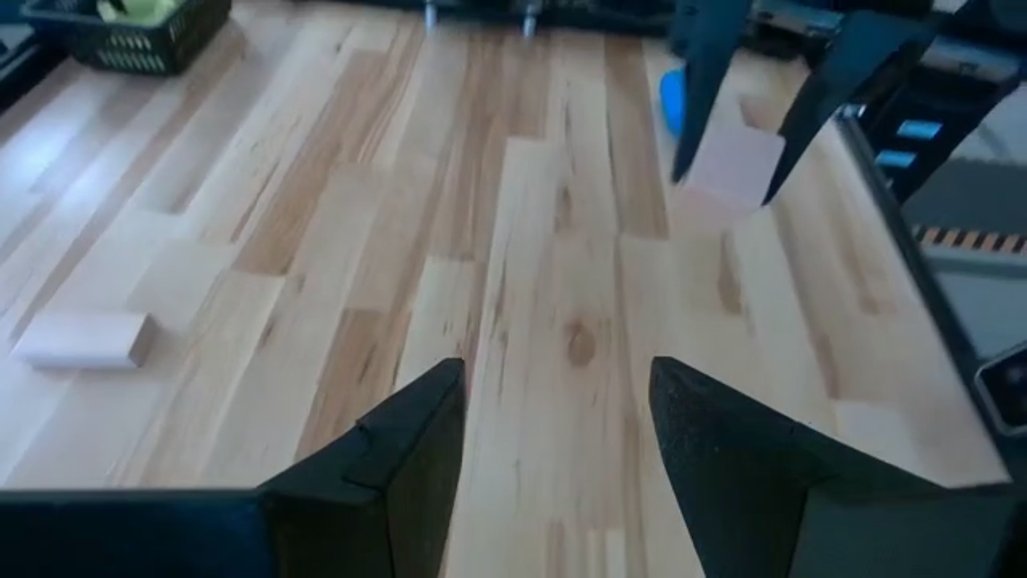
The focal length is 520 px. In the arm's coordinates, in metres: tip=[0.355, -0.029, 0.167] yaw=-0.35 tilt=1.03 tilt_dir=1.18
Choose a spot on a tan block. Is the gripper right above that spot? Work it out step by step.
Tan block: at (76, 339)
Where the gripper would land: (511, 566)
Offset right in the picture ≈ -0.249 m
Offset up in the picture ≈ 0.108 m
Picture right, in the arm's axes = (cos(yaw), sin(yaw)) = (cos(-0.35), sin(-0.35)) = (0.939, -0.343)
Picture up, in the arm's axes = (-sin(yaw), cos(yaw)) = (0.343, 0.939)
Move = offset right × picture right + offset up × picture up = -0.249 × (0.939, -0.343) + 0.108 × (0.343, 0.939) = (-0.197, 0.187) m
Goal = tip + move = (0.355, -0.029) + (-0.197, 0.187) = (0.158, 0.158) m
Distance to move = √((-0.197)² + 0.187²) = 0.272 m
Lined up (within 0.02 m)? 0.272 ≥ 0.02, so no
